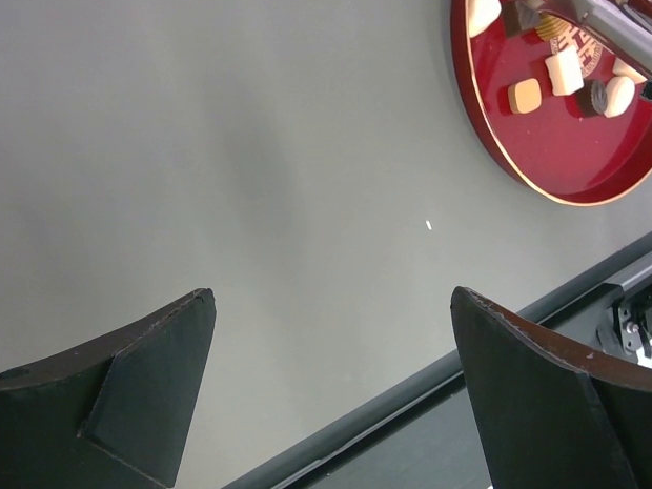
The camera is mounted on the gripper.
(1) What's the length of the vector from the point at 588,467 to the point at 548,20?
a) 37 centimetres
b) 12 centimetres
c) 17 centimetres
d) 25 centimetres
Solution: a
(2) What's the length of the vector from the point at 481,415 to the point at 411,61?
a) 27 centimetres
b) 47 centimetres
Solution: a
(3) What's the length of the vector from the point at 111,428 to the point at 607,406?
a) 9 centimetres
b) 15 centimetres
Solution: a
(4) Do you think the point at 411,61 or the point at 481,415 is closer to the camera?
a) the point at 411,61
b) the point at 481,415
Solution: b
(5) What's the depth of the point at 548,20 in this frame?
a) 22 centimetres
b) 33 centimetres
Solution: b
